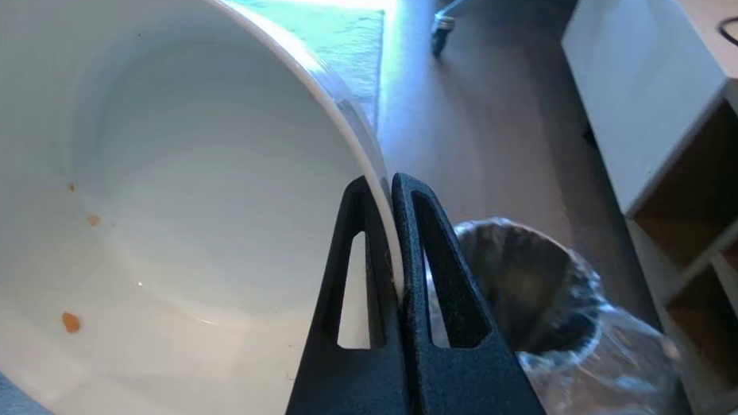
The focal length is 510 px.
### How far is point column 527, row 91 from me, looking through this camera? Tell me briefly.
137.1cm from the camera.

### Is it the case that the bin at column 536, row 293 is closer to the camera than point column 706, row 289?
Yes

### How far is point column 535, row 177 from me, looking through this camera? Tell me briefly.
Depth: 116.9cm.

### What's the as-the-crow-flies distance from the bin at column 536, row 293 to point column 456, row 117? Tell me briefly.
It's about 68.7cm.

### Taking depth into account, what's the distance between point column 706, row 289 and point column 700, row 110? Tell me briefly.
Estimated: 27.6cm.

### How much distance separates the camera from point column 700, row 110? Tell me briefly.
Its depth is about 79.1cm.

### Find how much deeper point column 456, row 117 is than point column 647, row 39 in this image. Tell me briefly.
About 32.7cm further away.

### Distance of point column 678, row 234 from the lens? Tell me briefly.
Somewhere near 94.1cm.

